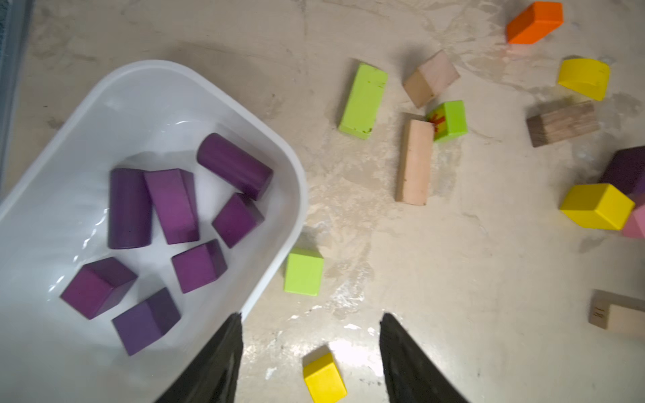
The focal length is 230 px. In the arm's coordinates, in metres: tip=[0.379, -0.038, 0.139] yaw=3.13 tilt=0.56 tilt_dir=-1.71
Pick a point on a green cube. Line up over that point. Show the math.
Green cube: pixel (302, 272)
Spot straight below the gripper: (304, 271)
Gap right in the picture ≈ -0.001 m
Gap up in the picture ≈ -0.001 m
Picture right, in the arm's axes = (cos(yaw), sin(yaw)) = (cos(3.13), sin(3.13)) = (-1.000, 0.012)
Picture up, in the arm's axes = (-sin(yaw), cos(yaw)) = (-0.012, -1.000)
Move = gap right × picture right + gap up × picture up = -0.001 × (-1.000, 0.012) + (-0.001) × (-0.012, -1.000) = (0.001, 0.001) m
Target = tip + move = (0.379, -0.038) + (0.001, 0.001) = (0.380, -0.037) m
Length of the move = √(0.001² + 0.001²) = 0.001 m
Lined up already (within 0.02 m)? 0.001 < 0.02, so yes
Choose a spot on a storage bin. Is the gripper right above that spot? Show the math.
Storage bin: pixel (139, 70)
Spot straight below the gripper: (304, 271)
Gap right in the picture ≈ -0.109 m
Gap up in the picture ≈ 0.132 m
Picture right, in the arm's axes = (cos(yaw), sin(yaw)) = (cos(3.13), sin(3.13)) = (-1.000, 0.012)
Picture up, in the arm's axes = (-sin(yaw), cos(yaw)) = (-0.012, -1.000)
Move = gap right × picture right + gap up × picture up = -0.109 × (-1.000, 0.012) + 0.132 × (-0.012, -1.000) = (0.107, -0.133) m
Target = tip + move = (0.379, -0.038) + (0.107, -0.133) = (0.486, -0.171) m
Length of the move = √(0.107² + (-0.133)²) = 0.171 m
Lined up (within 0.02 m)? 0.171 ≥ 0.02, so no
